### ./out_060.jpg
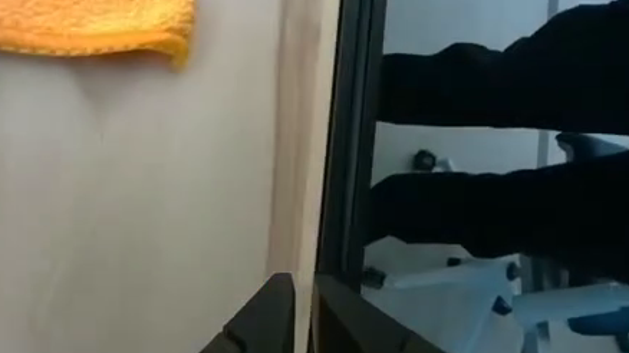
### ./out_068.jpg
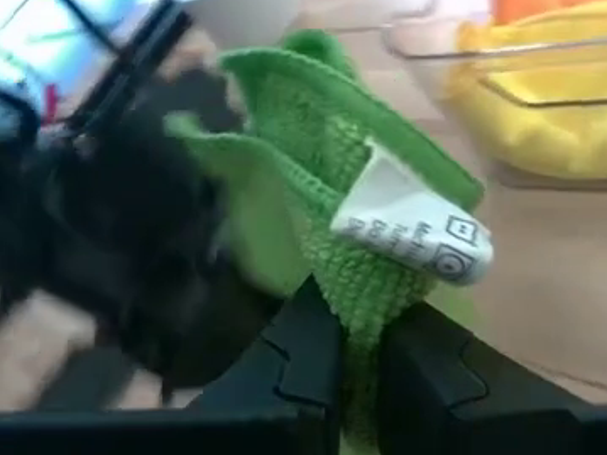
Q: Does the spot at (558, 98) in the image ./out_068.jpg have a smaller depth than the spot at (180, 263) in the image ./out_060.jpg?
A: No.
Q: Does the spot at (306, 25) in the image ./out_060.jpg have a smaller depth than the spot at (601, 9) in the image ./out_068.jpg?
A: Yes.
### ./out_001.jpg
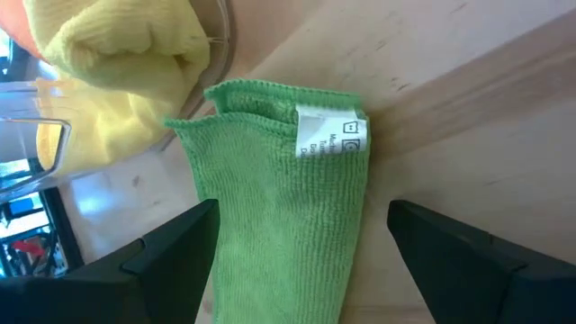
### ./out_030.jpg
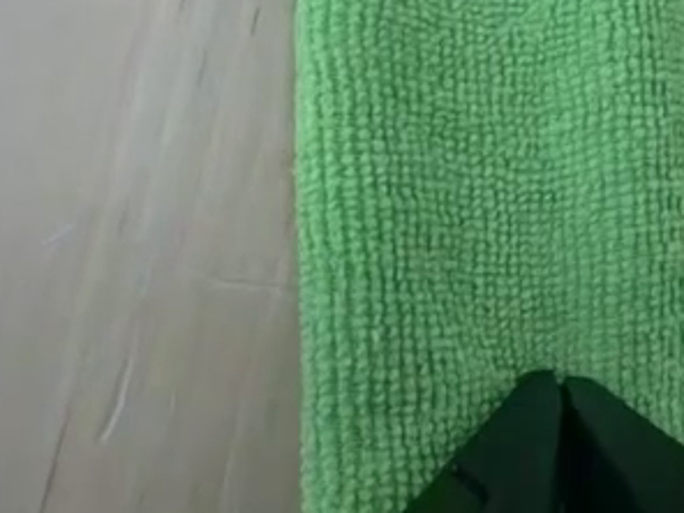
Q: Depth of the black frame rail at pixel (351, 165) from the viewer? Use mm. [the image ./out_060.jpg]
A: 161
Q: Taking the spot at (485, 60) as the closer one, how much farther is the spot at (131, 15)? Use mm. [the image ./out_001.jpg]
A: 30
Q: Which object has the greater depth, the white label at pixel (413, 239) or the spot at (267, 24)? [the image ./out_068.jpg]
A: spot at (267, 24)
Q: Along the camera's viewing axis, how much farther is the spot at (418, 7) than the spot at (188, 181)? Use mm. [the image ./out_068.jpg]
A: 215
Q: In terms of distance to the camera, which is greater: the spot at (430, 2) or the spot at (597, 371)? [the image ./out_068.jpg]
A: spot at (430, 2)
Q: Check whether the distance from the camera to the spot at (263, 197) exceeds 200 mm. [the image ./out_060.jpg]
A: No.
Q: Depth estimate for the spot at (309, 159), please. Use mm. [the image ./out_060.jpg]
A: 152
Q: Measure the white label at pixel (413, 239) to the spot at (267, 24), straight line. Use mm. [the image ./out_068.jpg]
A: 459
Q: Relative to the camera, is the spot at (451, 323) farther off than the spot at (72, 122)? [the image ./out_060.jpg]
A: Yes.
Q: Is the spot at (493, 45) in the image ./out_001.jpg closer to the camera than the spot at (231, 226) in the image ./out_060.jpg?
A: Yes.
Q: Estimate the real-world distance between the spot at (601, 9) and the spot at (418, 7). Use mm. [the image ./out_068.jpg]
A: 181
